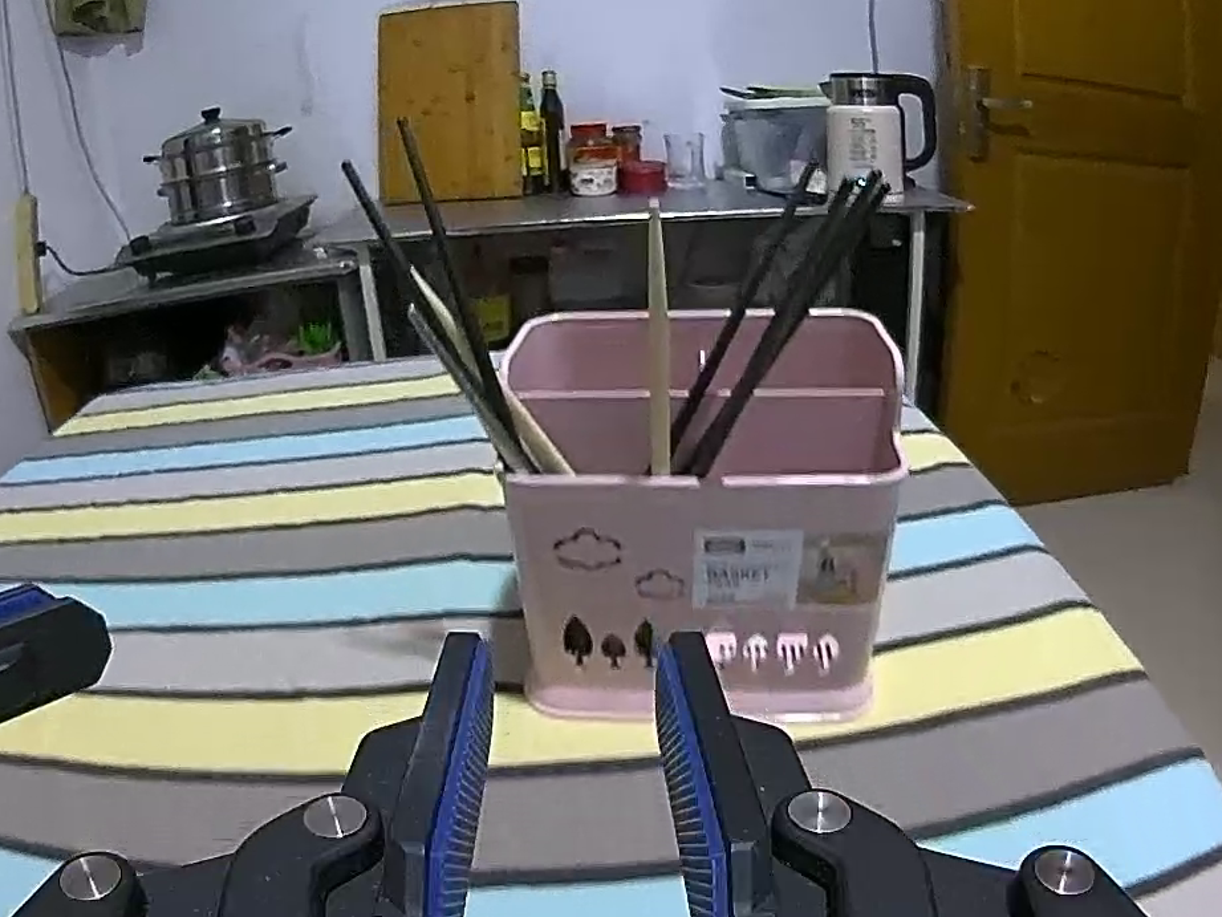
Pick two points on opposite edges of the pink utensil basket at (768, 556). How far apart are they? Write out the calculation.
True span ~ 13.5 cm
Edges: (508, 514), (896, 514)
Span in the image = 896 - 508 = 388 px
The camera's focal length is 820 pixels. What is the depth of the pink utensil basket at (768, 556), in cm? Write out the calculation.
Distance = focal length * true span / span in the image = 820 * 13.5 / 388 = 28.5 cm
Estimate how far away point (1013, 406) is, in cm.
157.9
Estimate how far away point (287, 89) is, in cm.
162.1
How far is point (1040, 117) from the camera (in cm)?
131.8
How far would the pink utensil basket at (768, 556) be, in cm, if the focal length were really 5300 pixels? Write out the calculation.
Distance = focal length * true span / span in the image = 5300 * 13.5 / 388 = 184.4 cm
